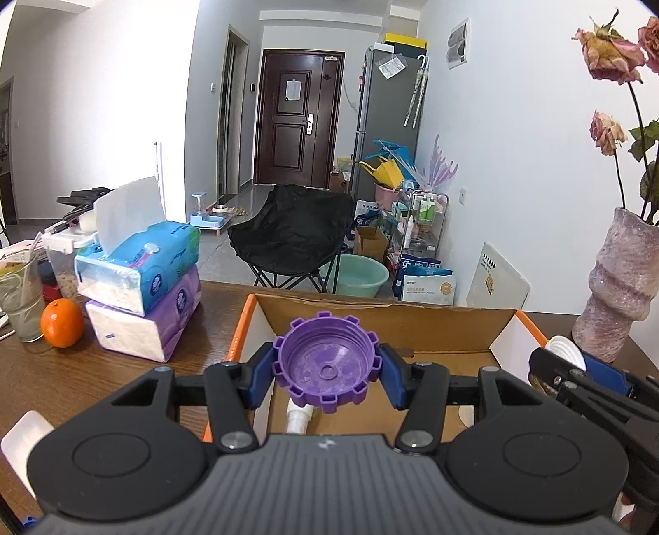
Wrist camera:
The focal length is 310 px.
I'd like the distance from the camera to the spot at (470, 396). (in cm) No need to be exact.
9 cm
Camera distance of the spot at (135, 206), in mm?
289 mm
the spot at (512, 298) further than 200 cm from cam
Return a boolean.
False
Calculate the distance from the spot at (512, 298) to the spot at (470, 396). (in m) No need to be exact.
1.17 m
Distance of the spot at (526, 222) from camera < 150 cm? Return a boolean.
True
